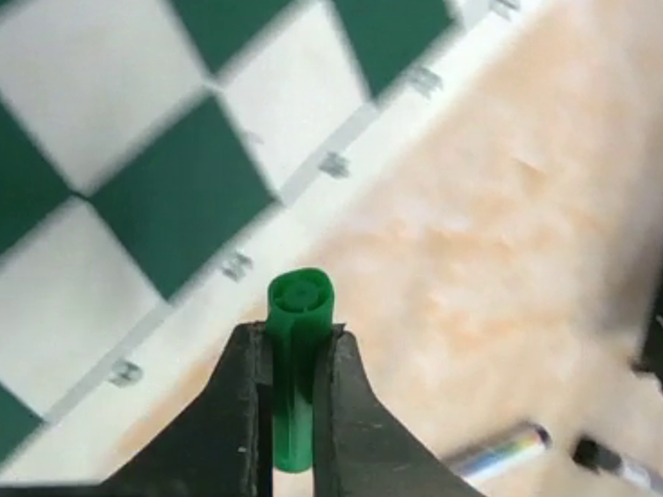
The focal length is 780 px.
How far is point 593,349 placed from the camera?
348 mm

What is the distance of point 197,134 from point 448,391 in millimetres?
149

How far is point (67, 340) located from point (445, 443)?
0.165 m

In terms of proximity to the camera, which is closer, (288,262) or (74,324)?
(74,324)

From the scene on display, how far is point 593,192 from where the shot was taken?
0.990 ft

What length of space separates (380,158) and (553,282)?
0.396 feet

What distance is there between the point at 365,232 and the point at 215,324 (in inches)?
2.06

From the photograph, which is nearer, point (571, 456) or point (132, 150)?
point (132, 150)

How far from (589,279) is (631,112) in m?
0.068

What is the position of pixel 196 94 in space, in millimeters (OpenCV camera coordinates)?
(-29, -33, 166)

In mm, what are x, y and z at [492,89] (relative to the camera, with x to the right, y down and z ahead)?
(48, -48, 238)

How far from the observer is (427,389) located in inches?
10.54

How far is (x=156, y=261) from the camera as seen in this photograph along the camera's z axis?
17.4 cm

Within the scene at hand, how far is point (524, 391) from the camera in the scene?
0.317 meters

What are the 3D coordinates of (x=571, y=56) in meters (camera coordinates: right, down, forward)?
(0.079, -0.063, 0.261)

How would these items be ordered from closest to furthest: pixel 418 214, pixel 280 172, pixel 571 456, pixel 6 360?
pixel 6 360 < pixel 280 172 < pixel 418 214 < pixel 571 456

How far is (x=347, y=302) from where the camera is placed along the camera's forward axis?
225 mm

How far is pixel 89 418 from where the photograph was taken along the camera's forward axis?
0.576 feet

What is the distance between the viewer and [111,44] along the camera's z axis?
0.150m

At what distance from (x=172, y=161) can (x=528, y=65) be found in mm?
129

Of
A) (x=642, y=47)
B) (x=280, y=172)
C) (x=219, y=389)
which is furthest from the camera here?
(x=642, y=47)

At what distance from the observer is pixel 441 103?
0.731ft

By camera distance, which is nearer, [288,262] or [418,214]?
[288,262]
